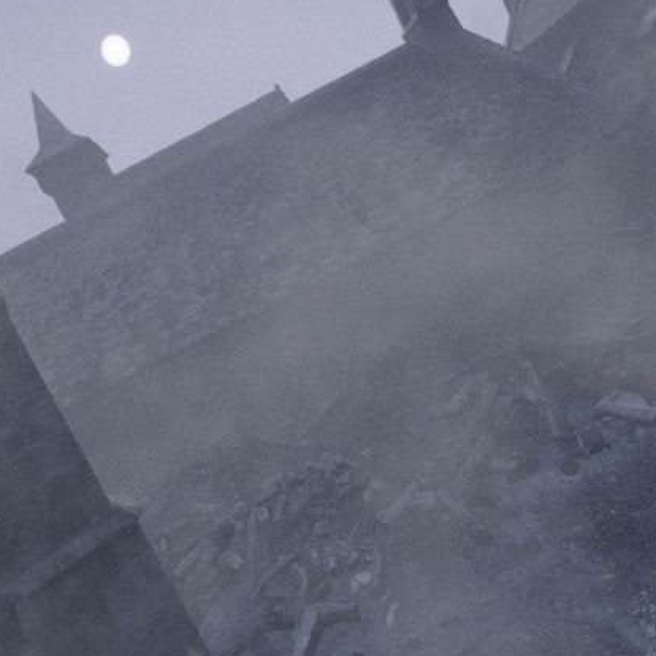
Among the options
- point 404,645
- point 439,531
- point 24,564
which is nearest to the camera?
point 24,564

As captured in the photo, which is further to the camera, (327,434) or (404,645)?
(327,434)

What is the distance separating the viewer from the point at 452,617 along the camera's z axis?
5.39 m

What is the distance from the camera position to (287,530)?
7915 millimetres

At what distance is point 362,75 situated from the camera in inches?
781

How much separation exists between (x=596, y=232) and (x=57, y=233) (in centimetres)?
1877

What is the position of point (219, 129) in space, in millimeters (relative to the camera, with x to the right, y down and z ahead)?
(-6997, -12729, 31162)

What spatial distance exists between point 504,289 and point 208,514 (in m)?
9.81

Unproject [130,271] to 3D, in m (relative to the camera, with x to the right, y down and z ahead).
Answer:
(-6.76, -1.94, 16.47)

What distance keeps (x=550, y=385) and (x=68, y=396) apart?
12243mm

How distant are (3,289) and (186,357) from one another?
9434mm

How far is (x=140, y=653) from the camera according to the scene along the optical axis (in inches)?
195

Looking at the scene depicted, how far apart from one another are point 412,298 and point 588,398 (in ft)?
24.1

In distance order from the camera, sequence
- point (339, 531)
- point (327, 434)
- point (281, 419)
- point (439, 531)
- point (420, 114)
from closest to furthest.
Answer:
point (439, 531) < point (339, 531) < point (327, 434) < point (281, 419) < point (420, 114)

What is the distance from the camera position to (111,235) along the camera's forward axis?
713 inches

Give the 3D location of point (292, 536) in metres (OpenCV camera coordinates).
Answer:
(-0.59, 3.14, 7.83)

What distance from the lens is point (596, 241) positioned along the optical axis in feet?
50.6

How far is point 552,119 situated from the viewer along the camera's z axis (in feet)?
52.1

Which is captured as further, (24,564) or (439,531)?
(439,531)

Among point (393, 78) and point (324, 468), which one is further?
point (393, 78)

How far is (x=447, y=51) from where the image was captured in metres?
19.2

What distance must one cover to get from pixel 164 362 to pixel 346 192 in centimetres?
772

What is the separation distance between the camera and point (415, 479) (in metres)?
7.67
